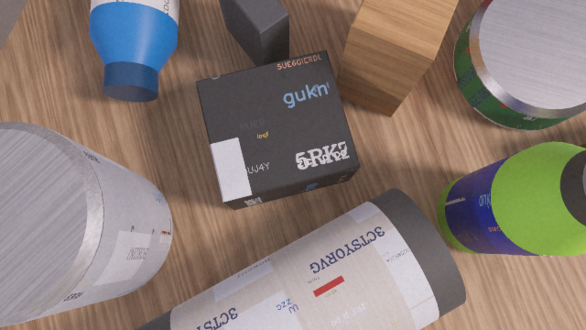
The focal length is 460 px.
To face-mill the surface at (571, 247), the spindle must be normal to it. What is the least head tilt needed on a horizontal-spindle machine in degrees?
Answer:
23
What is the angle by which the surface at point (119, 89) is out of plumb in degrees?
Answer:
1
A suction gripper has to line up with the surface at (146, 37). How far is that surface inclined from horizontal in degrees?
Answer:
45
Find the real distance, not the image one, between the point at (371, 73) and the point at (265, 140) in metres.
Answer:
0.064
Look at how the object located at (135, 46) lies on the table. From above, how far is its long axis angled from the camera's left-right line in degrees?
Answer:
90
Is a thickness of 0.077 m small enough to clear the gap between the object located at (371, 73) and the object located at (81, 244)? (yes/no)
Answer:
Yes
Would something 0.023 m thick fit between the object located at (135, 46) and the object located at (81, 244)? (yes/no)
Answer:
Yes
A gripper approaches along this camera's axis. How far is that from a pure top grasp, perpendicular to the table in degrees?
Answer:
11
